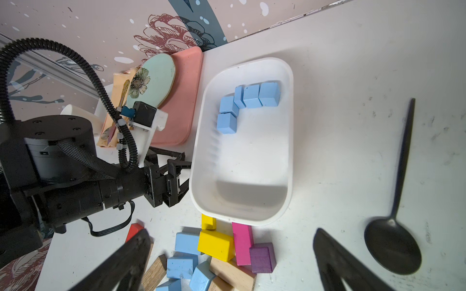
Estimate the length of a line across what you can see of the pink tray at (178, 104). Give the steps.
Real span ≈ 26.5 cm
Opposite edges: (168, 145), (190, 48)
Apparent span = √((190 - 168)² + (145 - 48)²) = 99 px
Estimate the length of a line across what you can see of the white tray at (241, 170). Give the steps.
Real span ≈ 24.7 cm
Opposite edges: (239, 222), (244, 63)
Apparent span = √((244 - 239)² + (222 - 63)²) = 159 px
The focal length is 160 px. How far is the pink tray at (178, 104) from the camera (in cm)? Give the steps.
Depth = focal length × real span / apparent span = 160 × 26.5 / 99 = 42.8 cm
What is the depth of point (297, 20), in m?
0.347
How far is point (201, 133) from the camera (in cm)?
29.4
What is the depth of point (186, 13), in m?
0.400
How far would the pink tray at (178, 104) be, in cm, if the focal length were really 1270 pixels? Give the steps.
Depth = focal length × real span / apparent span = 1270 × 26.5 / 99 = 339.9 cm
